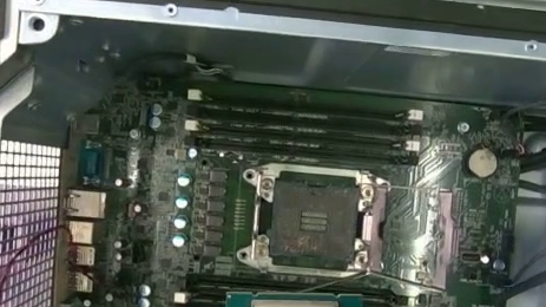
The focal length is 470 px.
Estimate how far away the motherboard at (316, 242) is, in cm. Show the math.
Physical size ≈ 30.1 cm
Opposite edges: (73, 242), (512, 243)
Apparent size = √((512 − 73)² + (243 − 242)²) = 439 px
Distance = focal length × physical size / apparent size = 470 × 30.1 / 439 = 32.2 cm
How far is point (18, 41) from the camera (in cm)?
17.7
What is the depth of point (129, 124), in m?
0.33
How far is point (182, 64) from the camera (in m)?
0.29
